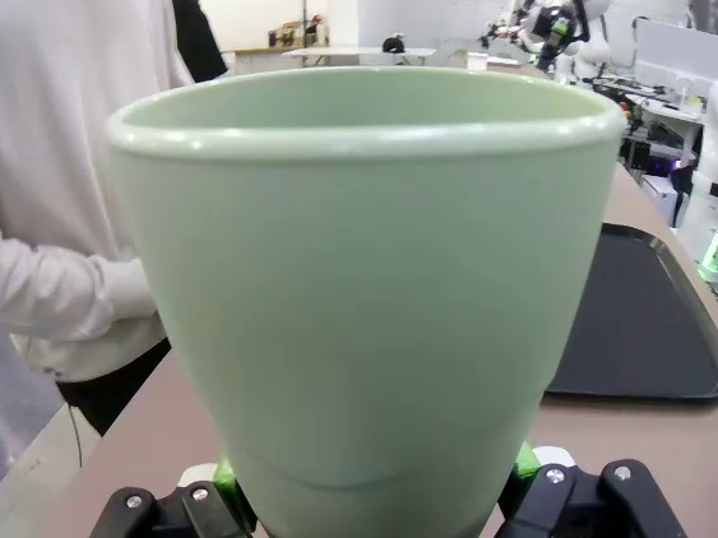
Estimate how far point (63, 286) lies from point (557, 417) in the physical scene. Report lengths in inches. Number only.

19.1

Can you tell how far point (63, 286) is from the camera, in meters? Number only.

0.414

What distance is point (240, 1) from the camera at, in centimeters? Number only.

412.4

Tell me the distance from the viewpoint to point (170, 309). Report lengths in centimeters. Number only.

6.5

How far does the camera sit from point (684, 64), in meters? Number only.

1.742

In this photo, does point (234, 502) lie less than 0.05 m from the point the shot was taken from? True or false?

false

